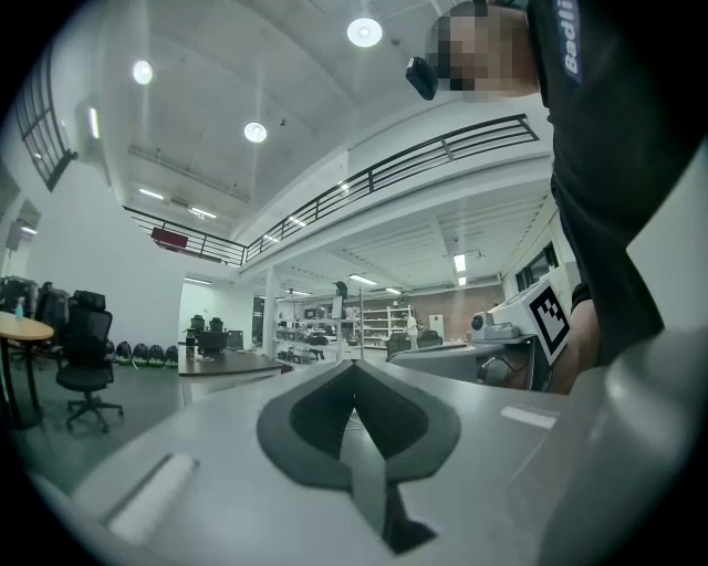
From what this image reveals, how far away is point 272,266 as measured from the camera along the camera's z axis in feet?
12.394

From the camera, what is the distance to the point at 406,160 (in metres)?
2.284

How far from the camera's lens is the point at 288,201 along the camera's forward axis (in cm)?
574.2

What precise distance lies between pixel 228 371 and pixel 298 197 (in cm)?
603.2

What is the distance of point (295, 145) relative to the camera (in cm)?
389.1

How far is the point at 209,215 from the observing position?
5.956 metres

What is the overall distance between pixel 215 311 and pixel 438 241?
769.2 centimetres

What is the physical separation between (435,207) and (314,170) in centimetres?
400.6

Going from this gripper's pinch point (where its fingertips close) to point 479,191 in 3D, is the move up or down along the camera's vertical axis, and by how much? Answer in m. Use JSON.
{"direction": "up", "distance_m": 0.950}

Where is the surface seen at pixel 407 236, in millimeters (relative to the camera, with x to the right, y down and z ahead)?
(934, -771, 2778)

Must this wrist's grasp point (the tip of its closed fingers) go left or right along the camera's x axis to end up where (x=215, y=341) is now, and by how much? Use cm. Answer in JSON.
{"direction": "left", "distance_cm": 145.2}

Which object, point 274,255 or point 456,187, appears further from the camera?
point 274,255

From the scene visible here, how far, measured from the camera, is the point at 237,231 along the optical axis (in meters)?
6.853

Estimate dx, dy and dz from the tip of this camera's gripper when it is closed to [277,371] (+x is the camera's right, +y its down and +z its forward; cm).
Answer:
(-64.8, 71.4, 110.7)

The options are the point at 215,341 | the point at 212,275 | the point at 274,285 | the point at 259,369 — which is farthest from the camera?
the point at 212,275

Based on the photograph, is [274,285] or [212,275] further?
[212,275]

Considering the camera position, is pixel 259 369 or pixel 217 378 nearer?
pixel 217 378

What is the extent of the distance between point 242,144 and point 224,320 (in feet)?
20.499

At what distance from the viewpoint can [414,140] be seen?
2.518m

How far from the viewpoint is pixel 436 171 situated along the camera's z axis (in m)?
1.571

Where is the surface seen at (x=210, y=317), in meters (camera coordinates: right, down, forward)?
(-5.532, 1.462, 5.207)

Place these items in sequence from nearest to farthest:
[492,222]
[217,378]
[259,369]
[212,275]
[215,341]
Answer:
[217,378] < [259,369] < [215,341] < [492,222] < [212,275]

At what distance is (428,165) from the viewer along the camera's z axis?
2089mm

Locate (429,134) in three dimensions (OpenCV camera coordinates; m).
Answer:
(1.395, -2.694, 2.328)

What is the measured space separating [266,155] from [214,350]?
543.0 cm

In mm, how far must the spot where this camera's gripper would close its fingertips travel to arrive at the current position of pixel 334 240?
2544

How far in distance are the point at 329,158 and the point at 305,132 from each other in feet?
3.420
